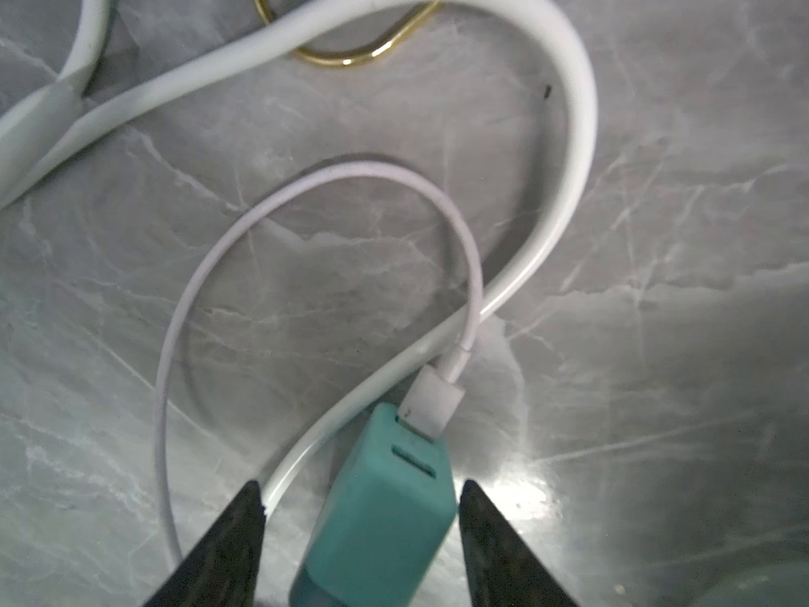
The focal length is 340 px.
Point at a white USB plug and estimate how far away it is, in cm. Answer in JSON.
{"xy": [430, 407], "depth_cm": 9.8}
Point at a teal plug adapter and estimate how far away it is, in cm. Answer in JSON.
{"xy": [385, 504], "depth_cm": 7.8}
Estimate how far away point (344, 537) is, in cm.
7.9
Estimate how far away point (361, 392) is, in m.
0.115
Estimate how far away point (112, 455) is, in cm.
13.8
